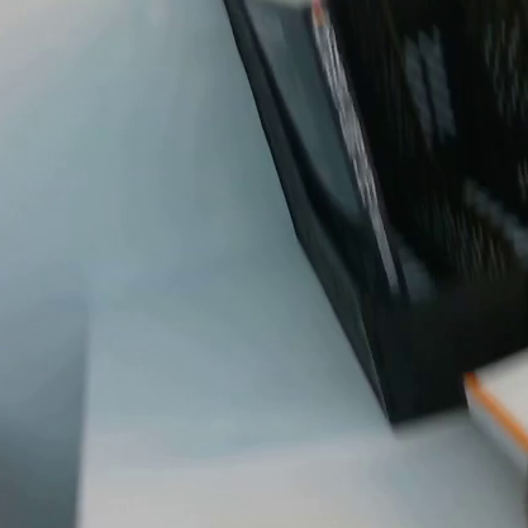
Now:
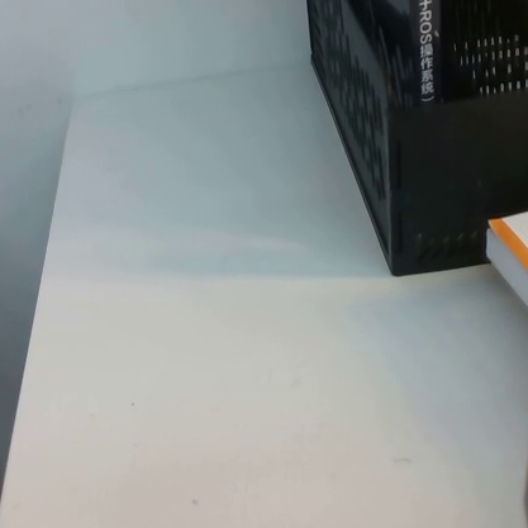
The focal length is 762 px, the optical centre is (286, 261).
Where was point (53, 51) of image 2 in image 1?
[70, 271]
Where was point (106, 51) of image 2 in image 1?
[116, 262]
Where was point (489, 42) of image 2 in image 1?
[445, 210]
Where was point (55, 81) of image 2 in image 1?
[74, 296]
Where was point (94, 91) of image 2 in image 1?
[110, 297]
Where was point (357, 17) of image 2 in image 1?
[325, 227]
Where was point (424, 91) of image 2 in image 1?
[392, 284]
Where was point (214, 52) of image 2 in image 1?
[210, 244]
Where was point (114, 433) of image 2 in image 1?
out of view
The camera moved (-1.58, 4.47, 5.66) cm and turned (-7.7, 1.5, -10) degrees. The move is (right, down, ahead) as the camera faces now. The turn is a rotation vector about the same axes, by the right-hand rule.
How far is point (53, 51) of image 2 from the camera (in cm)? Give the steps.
Match in image 1: (70, 271)
Lens distortion: small
Corrected for the turn = (70, 271) rotated by (7.7, -1.5, 10) degrees = (57, 128)
Parallax in y = 128 - 51 = 77 px
Pixels from centre = 128 - 261 = -133 px
Depth = (focal length * move down - pixels from centre * move ahead) / parallax = (762 * 4.47 - (-133) * 5.66) / 77 = (3406.14 - (-752.78)) / 77 = 4158.92 / 77 = 54.0 cm
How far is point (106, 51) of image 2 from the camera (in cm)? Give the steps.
Match in image 1: (116, 262)
Lens distortion: small
Corrected for the turn = (116, 262) rotated by (7.7, -1.5, 10) degrees = (104, 127)
Parallax in y = 127 - 51 = 76 px
Pixels from centre = 127 - 261 = -134 px
Depth = (focal length * move down - pixels from centre * move ahead) / parallax = (762 * 4.47 - (-134) * 5.66) / 76 = (3406.14 - (-758.44)) / 76 = 4164.58 / 76 = 54.8 cm
